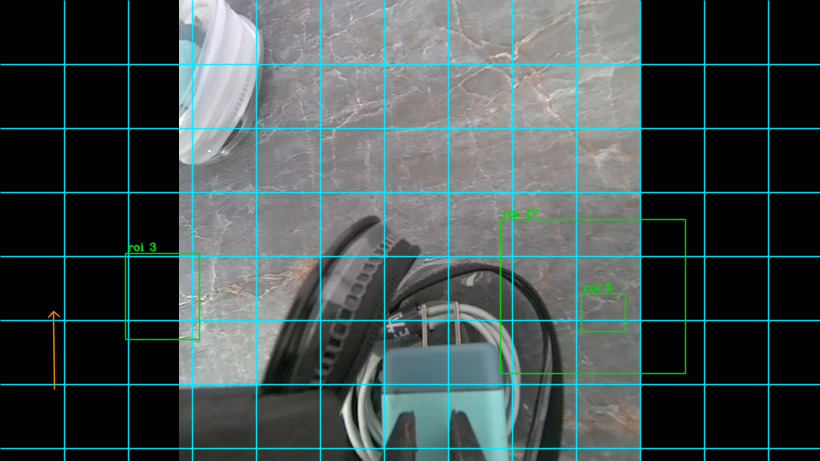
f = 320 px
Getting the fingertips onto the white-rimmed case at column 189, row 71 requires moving 13.8cm to the left, 9.4cm up and 14.1cm forward.
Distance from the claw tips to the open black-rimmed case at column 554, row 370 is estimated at 6.1cm.
